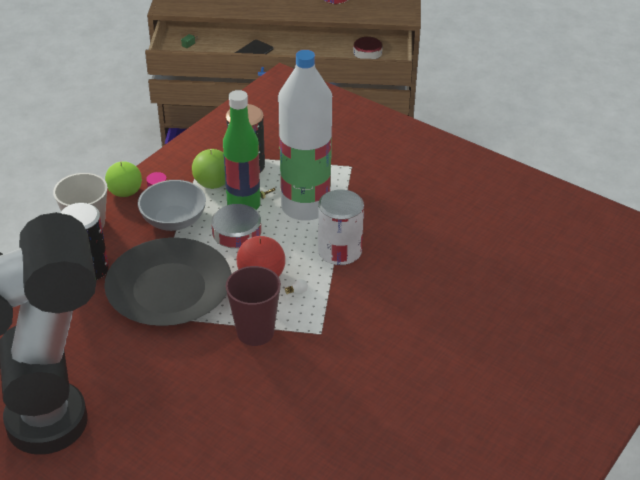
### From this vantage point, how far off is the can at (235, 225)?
Maybe 184 cm.

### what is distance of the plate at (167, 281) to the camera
Depth: 179 cm.

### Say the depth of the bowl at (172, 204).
It's roughly 193 cm from the lens.

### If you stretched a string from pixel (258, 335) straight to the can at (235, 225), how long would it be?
Estimated: 25 cm.

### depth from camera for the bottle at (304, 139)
About 179 cm from the camera.

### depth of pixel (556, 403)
About 161 cm from the camera.

